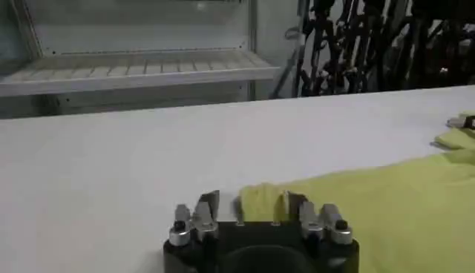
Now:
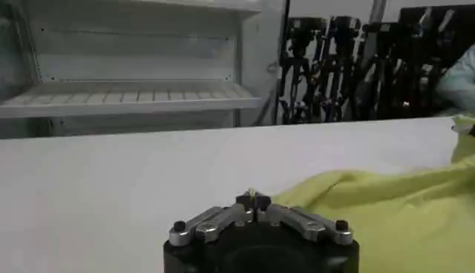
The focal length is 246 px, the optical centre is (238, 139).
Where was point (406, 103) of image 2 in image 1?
[444, 69]
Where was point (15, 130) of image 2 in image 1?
[21, 108]
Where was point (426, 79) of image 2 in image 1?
[468, 41]
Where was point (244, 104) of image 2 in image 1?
[259, 75]
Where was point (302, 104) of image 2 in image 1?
[324, 74]
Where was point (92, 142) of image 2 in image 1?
[90, 121]
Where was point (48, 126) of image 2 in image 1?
[54, 103]
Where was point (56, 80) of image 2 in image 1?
[58, 54]
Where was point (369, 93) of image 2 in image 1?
[400, 58]
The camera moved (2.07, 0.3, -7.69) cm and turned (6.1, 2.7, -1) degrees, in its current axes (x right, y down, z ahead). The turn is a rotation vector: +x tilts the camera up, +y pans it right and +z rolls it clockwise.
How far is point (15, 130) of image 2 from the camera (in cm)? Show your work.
Same point in image 1: (21, 108)
Lens distortion: small
With the camera's turn undone = (21, 108) rotated by (-6.1, -2.7, 1) degrees = (2, 130)
Disparity in x = 2 - 15 = -13 px
Pixels from centre = 2 - 238 = -236 px
Depth = (focal length * move right - pixels from centre * move ahead) / disparity = (246 * 2.07 - (-236) * (-7.69)) / (-13) = (509.22 - 1814.84) / (-13) = -1305.62 / (-13) = 100.4 cm
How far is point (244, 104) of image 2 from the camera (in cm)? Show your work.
Same point in image 1: (259, 75)
Lens distortion: small
With the camera's turn undone = (259, 75) rotated by (-6.1, -2.7, 1) degrees = (248, 103)
Disparity in x = 248 - 244 = 4 px, too small to triangulate
Estimated depth ≈ 98.6 cm
